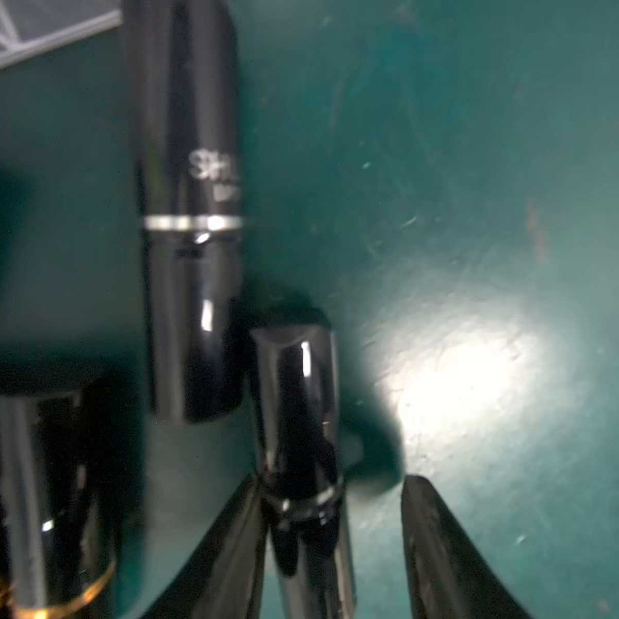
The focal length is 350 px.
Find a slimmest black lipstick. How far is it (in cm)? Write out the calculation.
Pixel: (199, 259)
Edge pixels: (142, 212), (239, 204)
Size in the image = √((239 − 142)² + (212 − 204)²) = 97 px
Physical size ≈ 1.8 cm
Distance = focal length × physical size ÷ size in the image = 350 × 1.8 ÷ 97 = 6.5 cm
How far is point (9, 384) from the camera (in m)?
0.072
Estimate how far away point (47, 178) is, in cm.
7.3
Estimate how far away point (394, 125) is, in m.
0.080
